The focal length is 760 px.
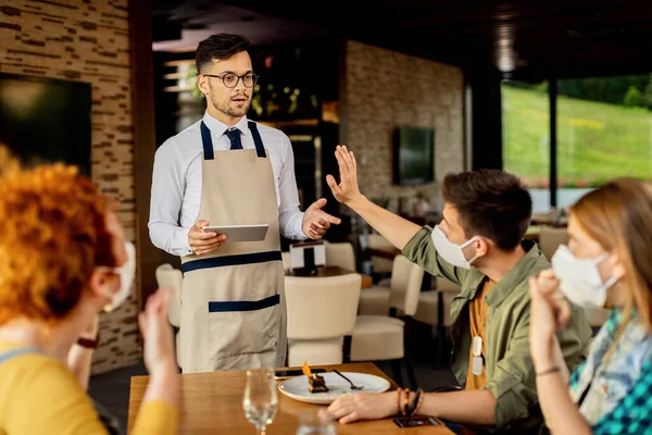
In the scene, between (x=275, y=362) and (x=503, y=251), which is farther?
(x=275, y=362)

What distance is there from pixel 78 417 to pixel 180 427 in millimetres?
644

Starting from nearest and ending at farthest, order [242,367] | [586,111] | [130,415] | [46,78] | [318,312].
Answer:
1. [130,415]
2. [242,367]
3. [318,312]
4. [46,78]
5. [586,111]

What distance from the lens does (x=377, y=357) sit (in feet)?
15.7

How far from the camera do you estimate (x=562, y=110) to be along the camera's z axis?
13.3m

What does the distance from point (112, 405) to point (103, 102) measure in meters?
2.32

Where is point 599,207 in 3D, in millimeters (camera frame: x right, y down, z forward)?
(553, -21, 1538)

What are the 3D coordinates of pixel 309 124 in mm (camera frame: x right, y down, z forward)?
(-217, -1198, 9797)

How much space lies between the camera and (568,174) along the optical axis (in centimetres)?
1323

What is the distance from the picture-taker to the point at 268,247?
2.87 metres

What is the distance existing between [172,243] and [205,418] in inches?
39.4

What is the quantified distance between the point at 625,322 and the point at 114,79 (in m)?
5.08

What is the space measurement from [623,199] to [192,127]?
6.02ft

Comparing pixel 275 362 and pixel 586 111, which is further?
pixel 586 111

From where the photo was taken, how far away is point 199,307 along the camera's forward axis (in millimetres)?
2783

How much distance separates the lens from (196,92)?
988cm

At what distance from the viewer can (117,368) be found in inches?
233

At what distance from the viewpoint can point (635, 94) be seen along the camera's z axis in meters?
13.1

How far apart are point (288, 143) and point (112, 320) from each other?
3.38 metres

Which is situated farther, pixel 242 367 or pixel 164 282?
pixel 164 282

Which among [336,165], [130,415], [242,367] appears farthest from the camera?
[336,165]

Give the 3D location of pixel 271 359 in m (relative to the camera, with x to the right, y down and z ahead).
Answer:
(-0.21, 0.53, 2.86)

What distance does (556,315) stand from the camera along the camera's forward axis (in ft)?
5.41
